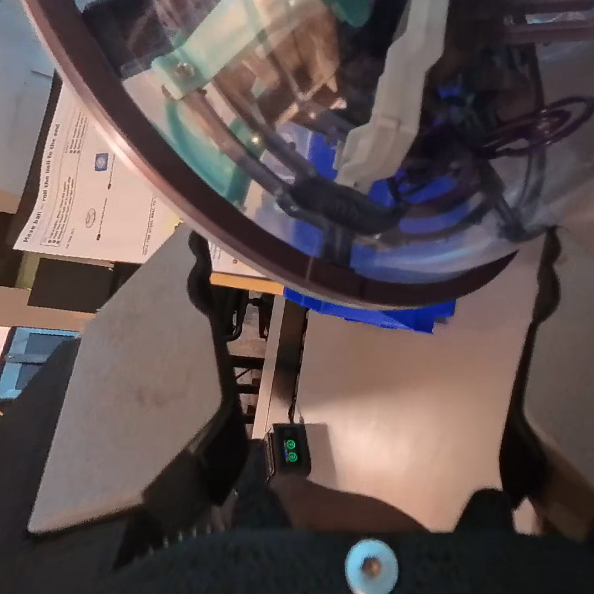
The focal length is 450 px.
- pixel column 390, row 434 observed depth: 487 mm.
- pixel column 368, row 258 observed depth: 101 mm.
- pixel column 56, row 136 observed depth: 708 mm.
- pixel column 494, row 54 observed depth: 86 mm.
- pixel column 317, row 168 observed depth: 90 mm.
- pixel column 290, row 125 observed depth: 87 mm.
